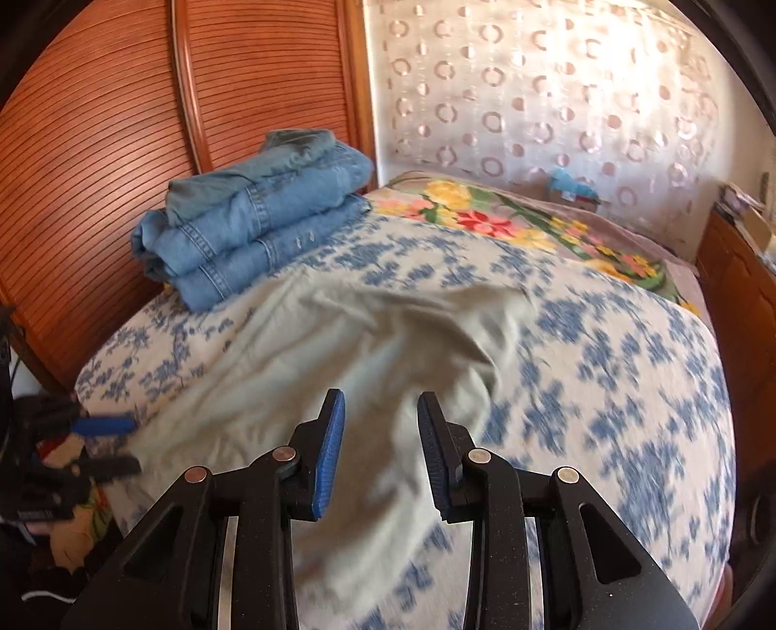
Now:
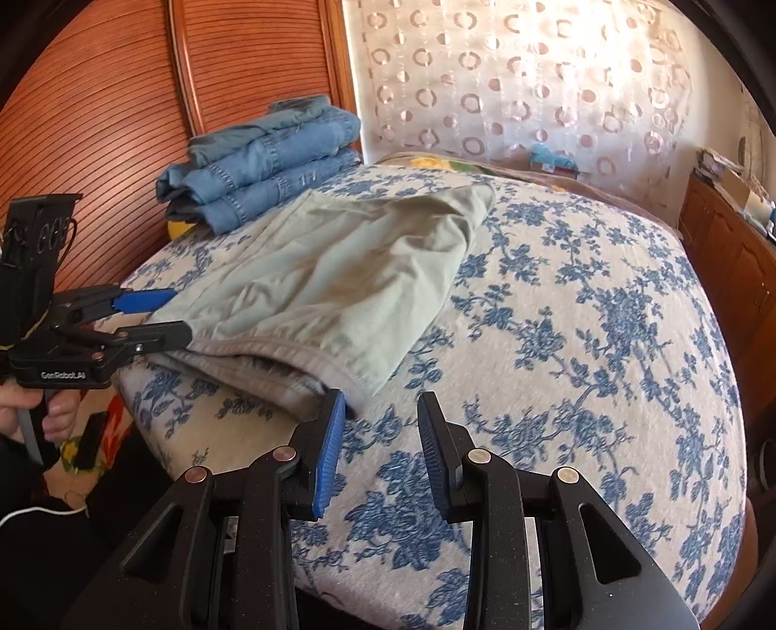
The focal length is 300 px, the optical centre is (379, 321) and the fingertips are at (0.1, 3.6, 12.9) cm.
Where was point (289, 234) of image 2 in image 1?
[275, 340]
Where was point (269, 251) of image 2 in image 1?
[250, 370]
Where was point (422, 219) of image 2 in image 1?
[440, 359]
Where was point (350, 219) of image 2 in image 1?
[350, 327]
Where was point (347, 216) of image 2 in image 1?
[345, 321]
